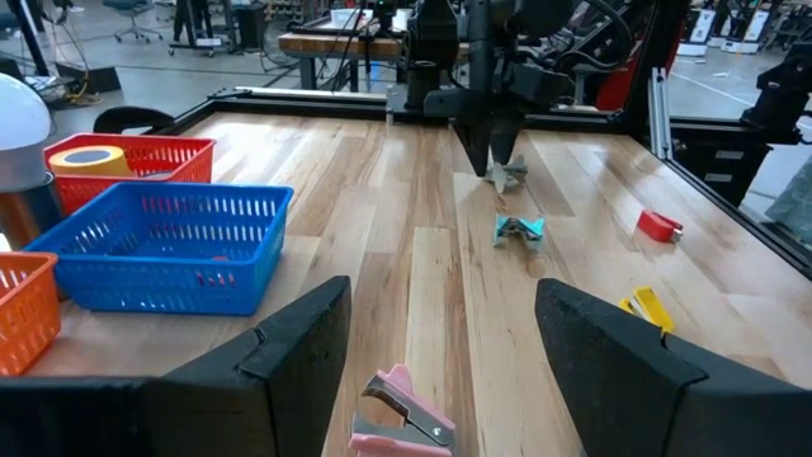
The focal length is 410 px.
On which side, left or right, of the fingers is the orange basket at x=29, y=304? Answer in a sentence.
I'm going with left.
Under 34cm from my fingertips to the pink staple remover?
Yes
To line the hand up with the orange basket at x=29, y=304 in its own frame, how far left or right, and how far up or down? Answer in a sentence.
You'd move 23.9cm to the left and 6.9cm down.
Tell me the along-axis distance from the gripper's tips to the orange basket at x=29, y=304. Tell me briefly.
Around 11.8cm to go.
